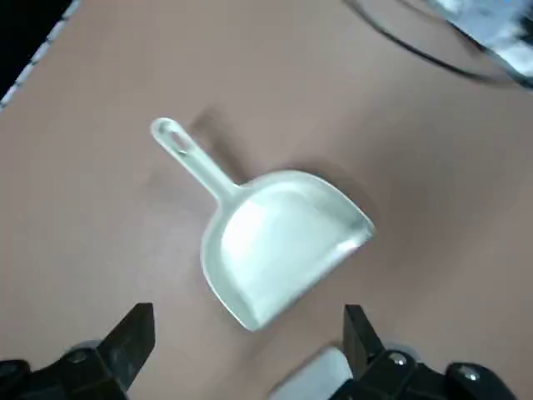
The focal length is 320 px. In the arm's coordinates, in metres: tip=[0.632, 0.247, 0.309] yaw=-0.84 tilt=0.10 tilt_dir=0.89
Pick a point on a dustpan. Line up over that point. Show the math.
Dustpan: at (276, 242)
Where the gripper would land: (269, 233)
Gap right in the image ≈ 0.010 m
Gap up in the image ≈ -0.014 m
Image right, in the arm's axes = (cos(yaw), sin(yaw)) = (cos(-0.84), sin(-0.84)) = (0.667, -0.745)
Image up, in the arm's axes = (-sin(yaw), cos(yaw)) = (0.745, 0.667)
Move = gap right * image right + gap up * image up = 0.010 * (0.667, -0.745) + (-0.014) * (0.745, 0.667) = (-0.004, -0.017) m
New position = tip + move = (0.632, 0.247) + (-0.004, -0.017) = (0.628, 0.230) m
Length of the move = sqrt((-0.004)^2 + (-0.017)^2) = 0.017 m
Already lined up (within 0.02 m)? 0.017 < 0.02, so yes
